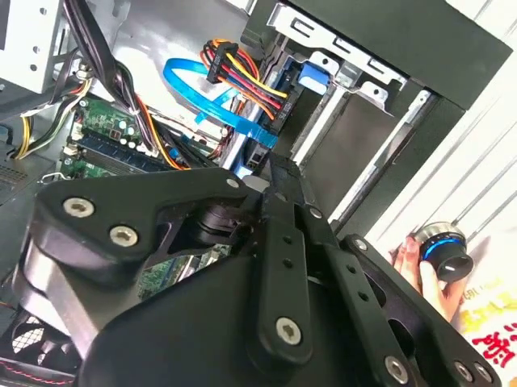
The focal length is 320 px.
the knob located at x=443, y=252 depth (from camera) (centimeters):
39.5
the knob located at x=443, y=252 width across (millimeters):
63
